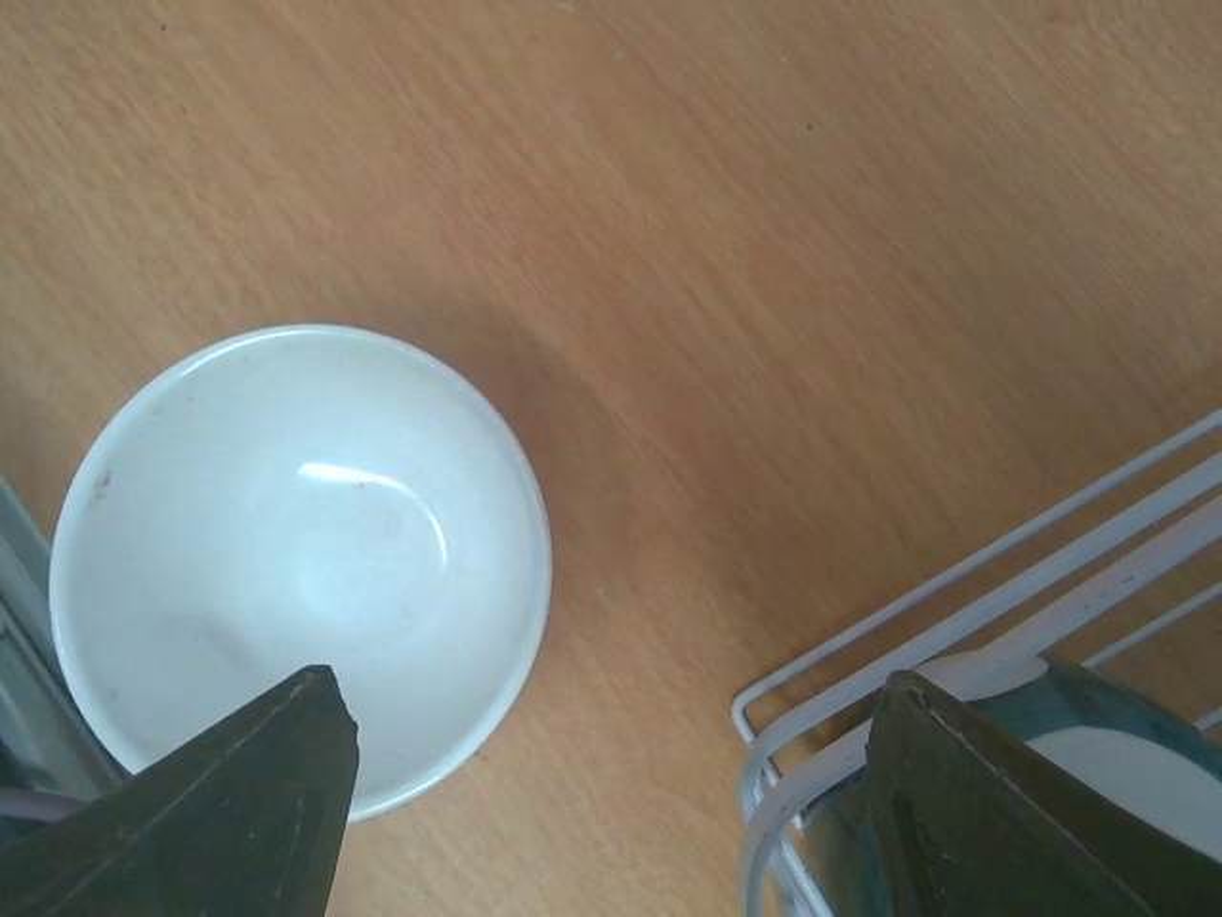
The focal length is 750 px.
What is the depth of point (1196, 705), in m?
0.227
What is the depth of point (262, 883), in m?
0.077
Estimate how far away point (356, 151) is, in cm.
24.6
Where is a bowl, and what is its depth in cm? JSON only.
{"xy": [308, 495], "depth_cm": 21.4}
